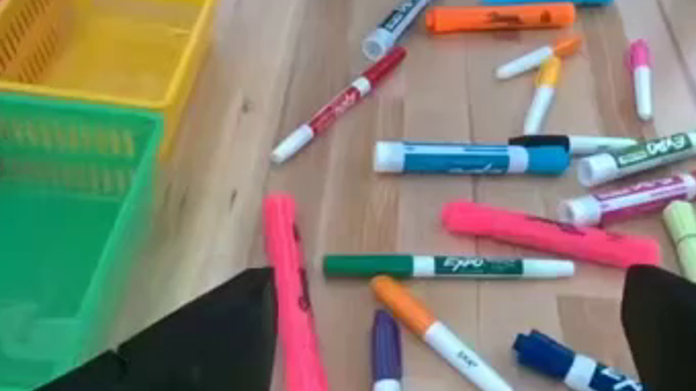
Question: Would a camera move just long enough to touch the red marker seen at [385, 64] be too short to touch the blue cap seen at [545, 355]?
Answer: no

Question: If the yellow-green marker seen at [682, 220] switched sides relative to the gripper, would it end up on the camera's left?
Answer: yes

Question: If the image were rotated by 180 degrees, would the blue cap seen at [545, 355] lie to the right or left of the yellow-green marker seen at [682, 220]?
Answer: right

Question: Moving from the blue cap seen at [545, 355] to the red marker seen at [385, 64], does the horizontal pixel coordinate increase?
Answer: no

Question: Scanning upward from the bottom edge of the image, which of the red marker seen at [385, 64] or the blue cap seen at [545, 355] do you hit first?
Answer: the blue cap

